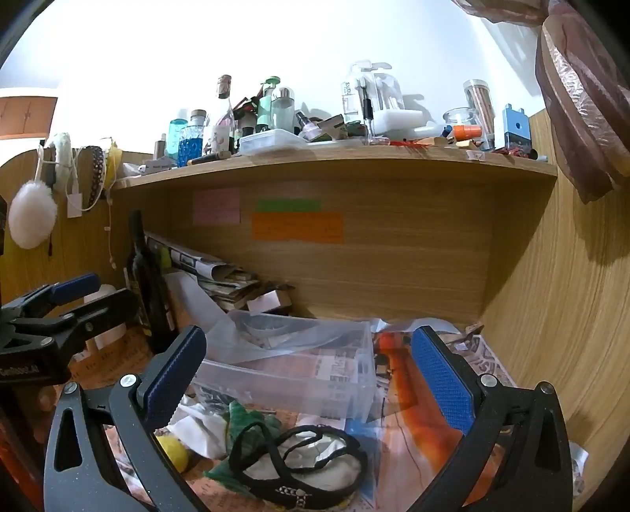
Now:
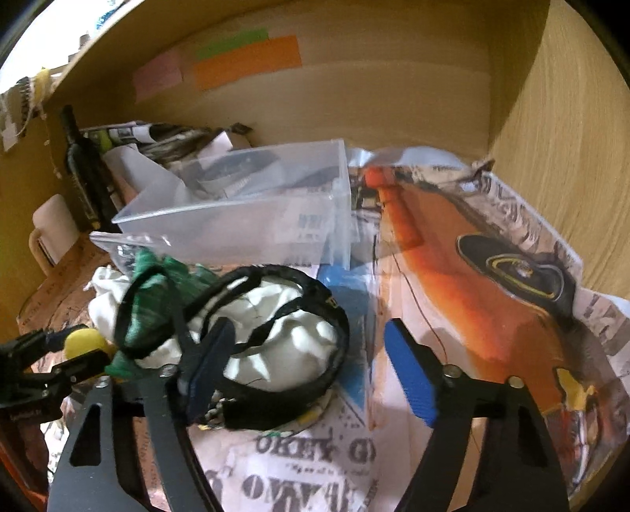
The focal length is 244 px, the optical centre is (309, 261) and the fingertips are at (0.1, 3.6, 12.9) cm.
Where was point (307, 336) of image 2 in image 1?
[346, 465]
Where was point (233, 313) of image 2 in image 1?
[301, 450]
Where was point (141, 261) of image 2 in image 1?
[236, 411]
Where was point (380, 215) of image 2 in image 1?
[389, 381]
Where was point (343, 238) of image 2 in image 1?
[365, 403]
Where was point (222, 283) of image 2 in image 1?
[292, 432]
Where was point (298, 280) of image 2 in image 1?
[342, 436]
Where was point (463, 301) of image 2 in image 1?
[438, 445]
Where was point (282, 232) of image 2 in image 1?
[317, 389]
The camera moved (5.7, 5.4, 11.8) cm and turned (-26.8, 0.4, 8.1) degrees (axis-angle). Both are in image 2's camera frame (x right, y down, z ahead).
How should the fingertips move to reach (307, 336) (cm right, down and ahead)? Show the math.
Match in image 1: (346, 465)
Lens distortion: too large to triangulate
Estimated depth ≈ 12.6 cm
Right of the camera = (x − centre x) × depth / focal length = (307 − 309) × 12.6 / 244 = -0.1 cm
Down from the camera = (y − centre y) × depth / focal length = (336 − 261) × 12.6 / 244 = 3.9 cm
From the fingertips = (right, down, depth) − fingertips = (-0.1, 3.9, 12.6) − (0.1, 3.6, 12.9) = (-0.2, 0.3, -0.3) cm
Between the fingers? yes
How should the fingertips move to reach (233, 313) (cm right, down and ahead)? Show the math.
Match in image 1: (301, 450)
Lens distortion: too large to triangulate
Estimated depth ≈ 14.0 cm
Right of the camera ≈ -4.5 cm
Down from the camera ≈ 3.1 cm
From the fingertips = (right, down, depth) − fingertips = (-4.5, 3.1, 14.0) − (0.1, 3.6, 12.9) = (-4.6, -0.5, 1.1) cm
Between the fingers? maybe
